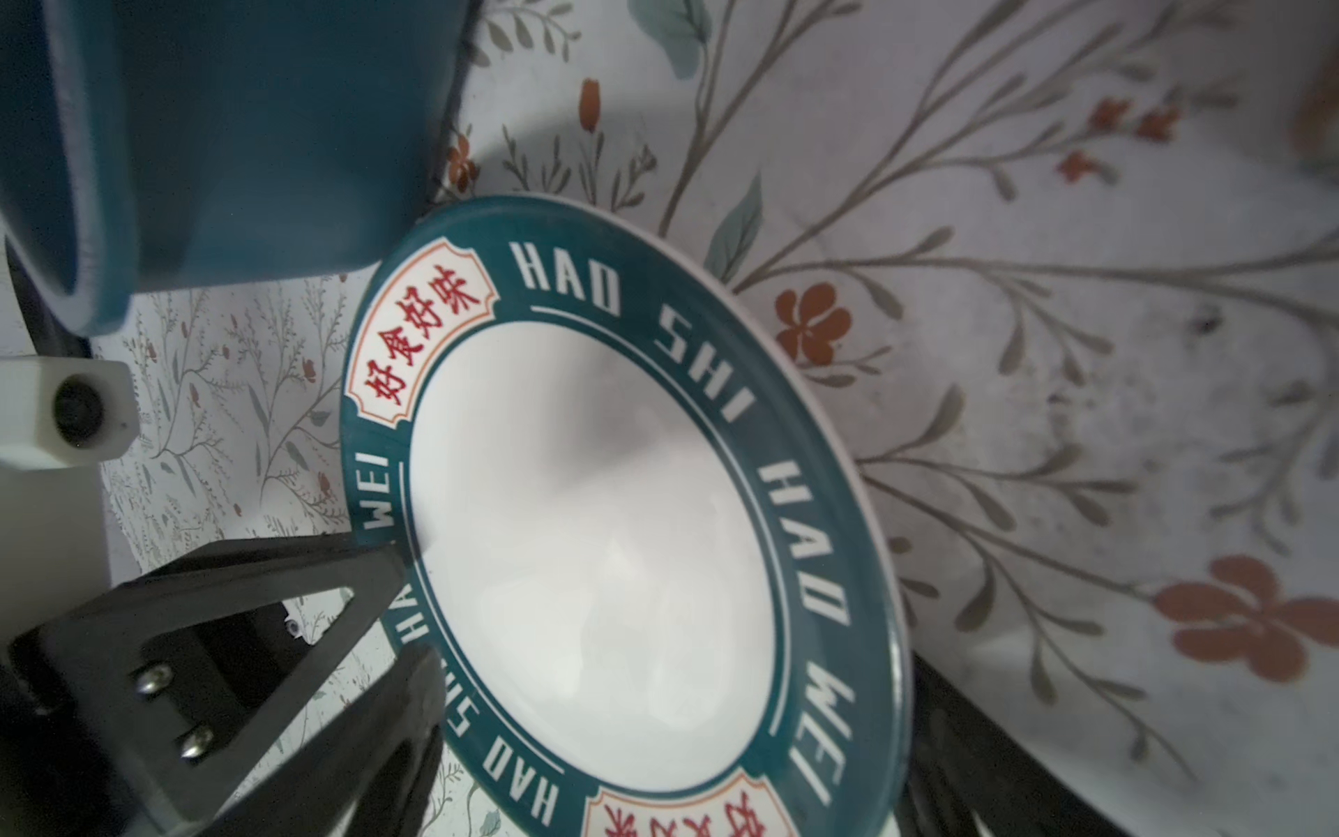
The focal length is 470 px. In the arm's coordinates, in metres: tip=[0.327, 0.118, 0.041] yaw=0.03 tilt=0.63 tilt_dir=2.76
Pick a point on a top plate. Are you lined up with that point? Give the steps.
Top plate: pixel (597, 463)
Going straight down, the gripper lands at: (708, 615)
Gap right in the image ≈ -0.031 m
Gap up in the image ≈ 0.030 m
Image right, in the arm's axes = (cos(yaw), sin(yaw)) = (cos(0.03), sin(0.03)) = (1.000, 0.030)
Image up, in the arm's axes = (-sin(yaw), cos(yaw)) = (-0.030, 1.000)
Move = gap right · image right + gap up · image up = -0.031 · (1.000, 0.030) + 0.030 · (-0.030, 1.000) = (-0.032, 0.029) m
New position = tip + move = (0.327, 0.118) + (-0.032, 0.029) = (0.295, 0.147) m
Length of the move = √((-0.032)² + 0.029²) = 0.043 m
Lined up (within 0.02 m)? 0.043 ≥ 0.02, so no
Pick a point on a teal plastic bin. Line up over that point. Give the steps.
Teal plastic bin: pixel (220, 134)
Going straight down, the gripper lands at: (708, 615)
Gap right in the image ≈ -0.067 m
Gap up in the image ≈ 0.094 m
Image right, in the arm's axes = (cos(yaw), sin(yaw)) = (cos(0.03), sin(0.03)) = (1.000, 0.030)
Image up, in the arm's axes = (-sin(yaw), cos(yaw)) = (-0.030, 1.000)
Move = gap right · image right + gap up · image up = -0.067 · (1.000, 0.030) + 0.094 · (-0.030, 1.000) = (-0.070, 0.092) m
New position = tip + move = (0.327, 0.118) + (-0.070, 0.092) = (0.257, 0.210) m
Length of the move = √((-0.070)² + 0.092²) = 0.116 m
Lined up already (within 0.02 m)? 0.116 ≥ 0.02, so no
